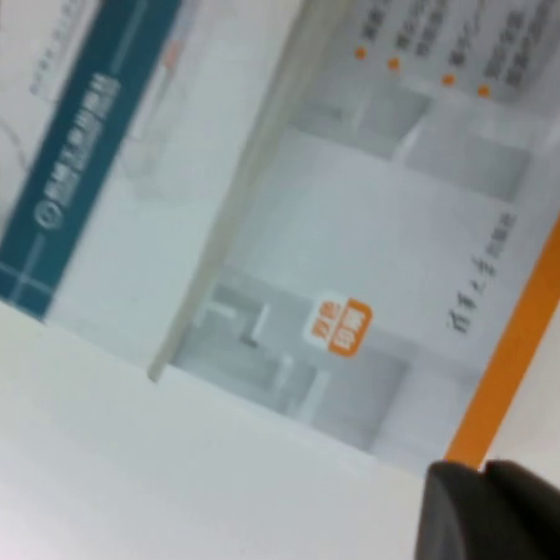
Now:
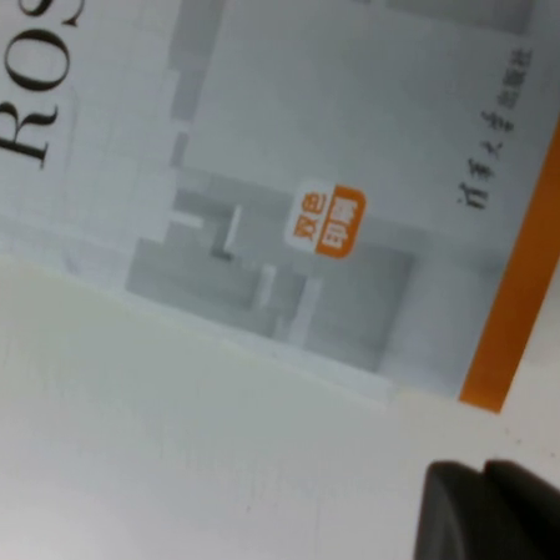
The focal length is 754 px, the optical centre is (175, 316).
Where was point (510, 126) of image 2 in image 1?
[493, 271]
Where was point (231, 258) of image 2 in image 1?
[256, 346]
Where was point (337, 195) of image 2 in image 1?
[349, 306]
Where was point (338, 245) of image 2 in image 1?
[347, 346]
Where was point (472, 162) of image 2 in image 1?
[460, 295]
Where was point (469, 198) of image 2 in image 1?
[455, 323]
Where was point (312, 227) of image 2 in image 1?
[326, 329]
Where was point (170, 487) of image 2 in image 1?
[176, 525]
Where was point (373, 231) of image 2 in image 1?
[376, 339]
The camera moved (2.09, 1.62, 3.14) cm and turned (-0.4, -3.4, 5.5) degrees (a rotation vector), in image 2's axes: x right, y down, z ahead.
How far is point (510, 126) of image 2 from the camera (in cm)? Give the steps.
In image 1: (493, 271)
Lens distortion: small
Without the rotation = (493, 271) rotated by (0.4, 3.4, -5.5) degrees = (541, 231)
Shift in y = 231 - 126 = 105 px
Pixels from centre = 231 - 316 = -85 px
Depth = (focal length * move down - pixels from centre * move ahead) / shift = (754 * 1.62 - (-85) * 3.14) / 105 = (1221.48 - (-266.9)) / 105 = 1488.38 / 105 = 14.2 cm
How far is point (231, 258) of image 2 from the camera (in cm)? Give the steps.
In image 1: (256, 346)
Lens distortion: small
Without the rotation = (256, 346) rotated by (0.4, 3.4, -5.5) degrees = (304, 331)
Shift in x = 304 - 231 = 73 px
Pixels from centre = 304 - 175 = 129 px
Depth = (focal length * move right - pixels from centre * move ahead) / shift = (754 * 2.09 - 129 * 3.14) / 73 = (1575.86 - 405.06) / 73 = 1170.8 / 73 = 16.0 cm
